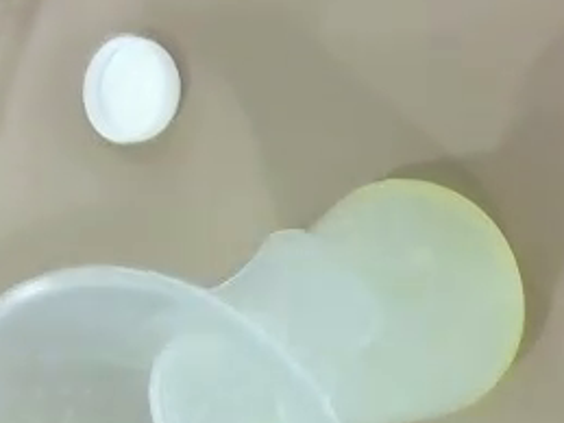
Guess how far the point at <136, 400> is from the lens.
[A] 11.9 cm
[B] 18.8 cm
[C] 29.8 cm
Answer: [B] 18.8 cm
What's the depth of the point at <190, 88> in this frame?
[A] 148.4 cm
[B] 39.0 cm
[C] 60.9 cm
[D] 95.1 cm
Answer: [B] 39.0 cm
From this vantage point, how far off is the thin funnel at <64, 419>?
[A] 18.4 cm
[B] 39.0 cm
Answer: [A] 18.4 cm
